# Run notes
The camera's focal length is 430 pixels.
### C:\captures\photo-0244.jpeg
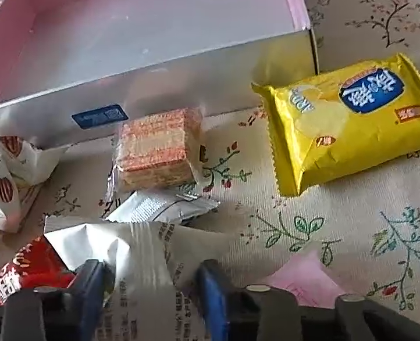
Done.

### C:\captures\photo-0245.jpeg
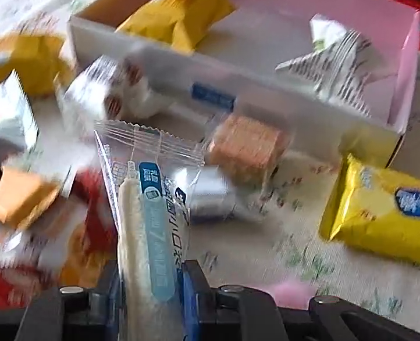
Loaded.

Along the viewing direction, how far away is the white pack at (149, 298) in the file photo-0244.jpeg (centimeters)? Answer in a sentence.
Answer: By my estimate, the white pack at (149, 298) in the file photo-0244.jpeg is 12.4 cm from the camera.
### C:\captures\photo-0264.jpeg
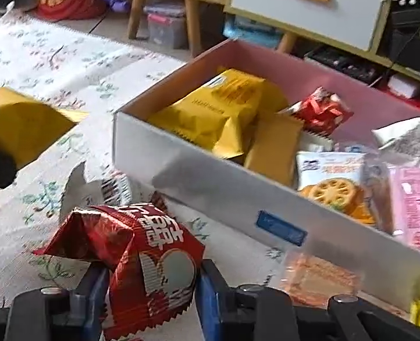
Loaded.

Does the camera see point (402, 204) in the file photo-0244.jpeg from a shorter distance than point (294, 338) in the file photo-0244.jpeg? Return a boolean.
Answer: false
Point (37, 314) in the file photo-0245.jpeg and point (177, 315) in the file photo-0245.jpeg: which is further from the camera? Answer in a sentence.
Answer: Comparing how far point (37, 314) in the file photo-0245.jpeg and point (177, 315) in the file photo-0245.jpeg are from the camera, the farther is point (177, 315) in the file photo-0245.jpeg.
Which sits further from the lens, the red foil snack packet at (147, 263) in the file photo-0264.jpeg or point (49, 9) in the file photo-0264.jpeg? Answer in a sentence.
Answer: Between point (49, 9) in the file photo-0264.jpeg and the red foil snack packet at (147, 263) in the file photo-0264.jpeg, the more distant from the lens is point (49, 9) in the file photo-0264.jpeg.
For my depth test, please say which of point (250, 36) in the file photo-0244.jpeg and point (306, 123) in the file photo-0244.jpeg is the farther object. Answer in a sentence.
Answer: Of point (250, 36) in the file photo-0244.jpeg and point (306, 123) in the file photo-0244.jpeg, the camera is farther from point (250, 36) in the file photo-0244.jpeg.
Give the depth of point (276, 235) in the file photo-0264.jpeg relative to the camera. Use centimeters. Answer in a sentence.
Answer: Seen from the camera, point (276, 235) in the file photo-0264.jpeg lies at a depth of 25.8 cm.
